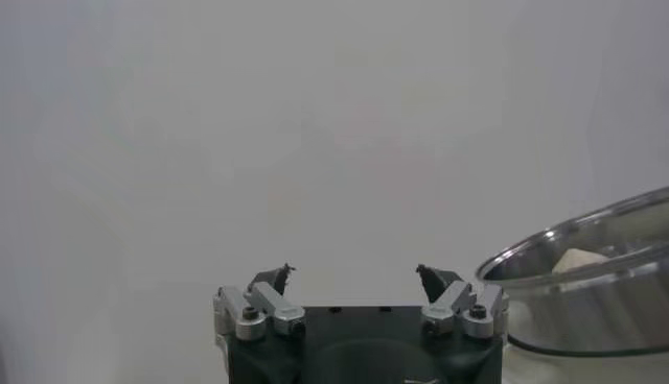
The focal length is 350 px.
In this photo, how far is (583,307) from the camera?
0.893 ft

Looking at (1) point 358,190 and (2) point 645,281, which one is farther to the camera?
(1) point 358,190

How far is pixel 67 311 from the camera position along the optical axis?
23.99 inches

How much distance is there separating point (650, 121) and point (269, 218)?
75.0 centimetres

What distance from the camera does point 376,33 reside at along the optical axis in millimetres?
635

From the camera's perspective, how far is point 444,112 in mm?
644

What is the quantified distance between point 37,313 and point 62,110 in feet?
1.200

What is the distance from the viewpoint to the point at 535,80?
0.655m

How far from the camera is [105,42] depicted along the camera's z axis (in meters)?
0.605

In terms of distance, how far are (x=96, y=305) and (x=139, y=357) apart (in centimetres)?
12.1

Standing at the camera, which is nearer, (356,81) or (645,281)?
(645,281)

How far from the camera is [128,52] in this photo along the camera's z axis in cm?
60.7

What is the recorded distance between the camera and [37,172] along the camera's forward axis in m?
0.603

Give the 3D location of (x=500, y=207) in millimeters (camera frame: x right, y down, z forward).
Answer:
(313, 26, 654)

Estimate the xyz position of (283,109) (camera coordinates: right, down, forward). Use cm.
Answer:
(-9.5, -15.3, 62.5)

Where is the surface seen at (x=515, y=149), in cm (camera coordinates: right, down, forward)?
(34.2, -8.3, 65.2)

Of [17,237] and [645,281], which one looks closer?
[645,281]

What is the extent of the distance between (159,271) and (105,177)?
0.194 metres

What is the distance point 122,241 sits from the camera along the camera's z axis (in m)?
0.612

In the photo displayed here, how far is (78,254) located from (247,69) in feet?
1.470

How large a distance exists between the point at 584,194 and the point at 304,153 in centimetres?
54.6
